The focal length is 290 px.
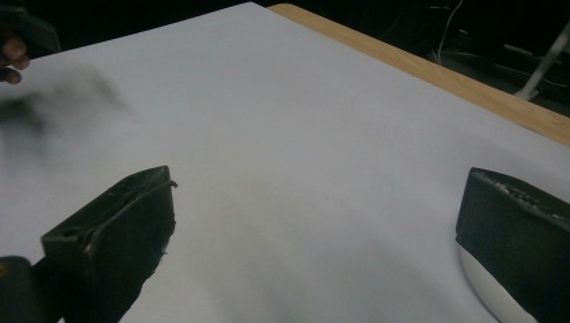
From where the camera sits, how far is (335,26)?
58.0 centimetres

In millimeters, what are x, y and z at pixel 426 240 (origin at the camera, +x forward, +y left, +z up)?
(238, -116, -65)

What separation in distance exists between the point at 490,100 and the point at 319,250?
34.7 cm

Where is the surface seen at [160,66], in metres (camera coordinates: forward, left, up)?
(0.435, 0.185, 0.141)

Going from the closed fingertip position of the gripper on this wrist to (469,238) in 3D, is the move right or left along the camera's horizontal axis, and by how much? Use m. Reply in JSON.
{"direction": "right", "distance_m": 0.043}

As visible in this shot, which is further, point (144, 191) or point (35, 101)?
point (35, 101)

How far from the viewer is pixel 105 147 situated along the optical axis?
315mm

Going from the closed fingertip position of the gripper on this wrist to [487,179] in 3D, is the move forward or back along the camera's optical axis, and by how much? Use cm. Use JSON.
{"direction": "back", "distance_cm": 3.7}

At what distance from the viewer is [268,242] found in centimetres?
23.7

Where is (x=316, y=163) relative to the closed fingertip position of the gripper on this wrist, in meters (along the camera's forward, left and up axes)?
(0.185, -0.024, 0.004)

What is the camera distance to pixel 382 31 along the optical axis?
1.581 m

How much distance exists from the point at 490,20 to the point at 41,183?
2.108 meters

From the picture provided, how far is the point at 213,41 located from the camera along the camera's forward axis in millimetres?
495

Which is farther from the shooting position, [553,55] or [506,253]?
[553,55]

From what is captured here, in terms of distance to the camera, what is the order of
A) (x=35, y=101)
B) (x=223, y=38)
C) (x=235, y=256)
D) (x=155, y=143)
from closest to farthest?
(x=235, y=256) → (x=155, y=143) → (x=35, y=101) → (x=223, y=38)

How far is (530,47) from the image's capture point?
159.8 cm

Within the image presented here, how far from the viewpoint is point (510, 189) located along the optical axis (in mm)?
71

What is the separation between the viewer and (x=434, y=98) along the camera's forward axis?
375 mm

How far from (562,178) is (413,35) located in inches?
63.33

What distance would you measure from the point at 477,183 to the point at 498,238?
1.4 centimetres

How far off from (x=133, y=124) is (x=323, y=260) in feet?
0.871

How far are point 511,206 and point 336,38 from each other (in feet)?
1.744

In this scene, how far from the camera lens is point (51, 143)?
319 mm

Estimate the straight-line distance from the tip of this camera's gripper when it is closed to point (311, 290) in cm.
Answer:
13.1

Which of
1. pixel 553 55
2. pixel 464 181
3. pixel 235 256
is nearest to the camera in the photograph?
pixel 235 256

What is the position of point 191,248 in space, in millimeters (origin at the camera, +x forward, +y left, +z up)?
(234, 74, -70)

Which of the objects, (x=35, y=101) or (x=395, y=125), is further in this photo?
(x=35, y=101)
